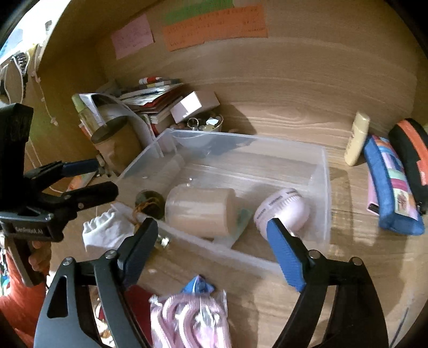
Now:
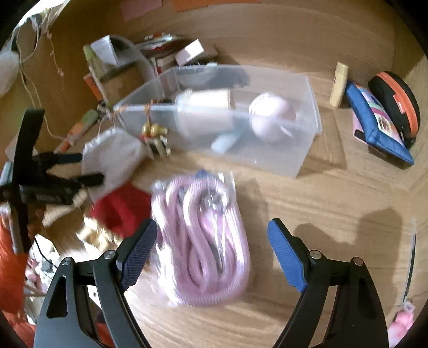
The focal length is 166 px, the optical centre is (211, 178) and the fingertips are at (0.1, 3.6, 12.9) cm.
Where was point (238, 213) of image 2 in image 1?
[227, 330]
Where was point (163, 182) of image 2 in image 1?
[161, 298]
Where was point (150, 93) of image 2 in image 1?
[147, 159]
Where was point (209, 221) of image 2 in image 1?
[201, 334]
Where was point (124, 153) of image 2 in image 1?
[122, 236]
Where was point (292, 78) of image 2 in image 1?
[304, 148]
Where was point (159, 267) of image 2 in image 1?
out of view
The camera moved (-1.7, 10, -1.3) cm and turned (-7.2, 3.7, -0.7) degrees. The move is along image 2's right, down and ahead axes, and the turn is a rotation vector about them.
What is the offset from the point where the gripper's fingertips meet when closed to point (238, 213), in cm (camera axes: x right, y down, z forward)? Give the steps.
Same point in image 1: (227, 330)
Lens distortion: too large to triangulate
Depth by eye ~ 13.7 cm
Right of the camera = (x - centre x) * depth / focal length = (238 - 211) * 13.7 / 166 = 2.2 cm
Down from the camera = (y - centre y) * depth / focal length = (213 - 178) * 13.7 / 166 = 2.9 cm
Offset = (right, down, depth) - fingertips = (2.2, 2.9, 13.7) - (0.1, 3.6, 12.9) = (2.1, -0.7, 0.8) cm
Between the fingers? maybe
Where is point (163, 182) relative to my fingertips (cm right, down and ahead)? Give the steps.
Same point in image 1: (161, 298)
Lens distortion: too large to triangulate
Depth by eye ~ 15.0 cm
Right of the camera = (x - centre x) * depth / focal length = (163 - 211) * 15.0 / 166 = -4.3 cm
Down from the camera = (y - centre y) * depth / focal length = (182 - 178) * 15.0 / 166 = 0.4 cm
Offset = (right, down, depth) - fingertips = (-4.3, 0.4, 15.0) - (0.1, 3.6, 12.9) = (-4.4, -3.2, 2.1) cm
Between the fingers? no
